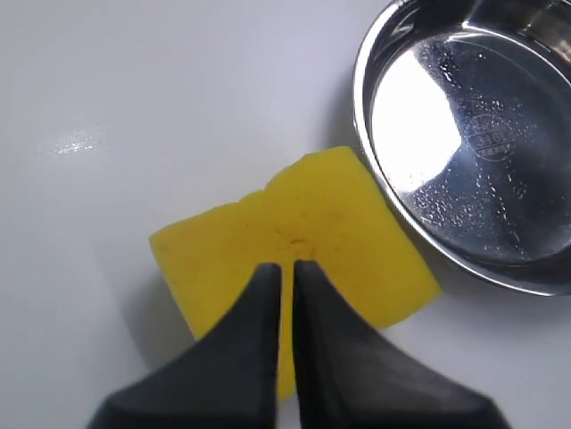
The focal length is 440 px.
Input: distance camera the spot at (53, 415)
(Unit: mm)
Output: 247
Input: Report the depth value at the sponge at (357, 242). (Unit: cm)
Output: 23.6
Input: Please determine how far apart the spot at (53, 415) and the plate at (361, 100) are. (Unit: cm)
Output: 26.0
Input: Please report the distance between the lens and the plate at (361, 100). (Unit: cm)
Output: 28.8
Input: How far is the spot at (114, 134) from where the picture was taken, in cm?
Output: 29.7
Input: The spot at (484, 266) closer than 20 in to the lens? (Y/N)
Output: Y
